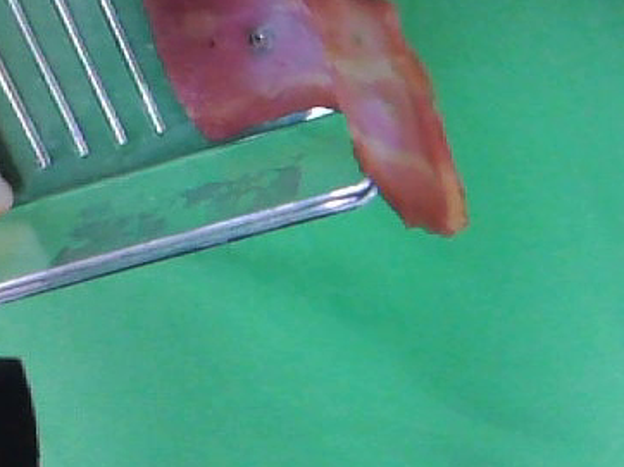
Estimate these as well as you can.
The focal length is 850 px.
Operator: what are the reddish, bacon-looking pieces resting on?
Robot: the shiny metal tray
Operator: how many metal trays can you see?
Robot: there's one metal tray, only partly in view.
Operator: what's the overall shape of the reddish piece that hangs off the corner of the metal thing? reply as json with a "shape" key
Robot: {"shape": "long strip"}
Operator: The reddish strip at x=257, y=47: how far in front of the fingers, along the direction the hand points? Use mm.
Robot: Still 111 millimeters.
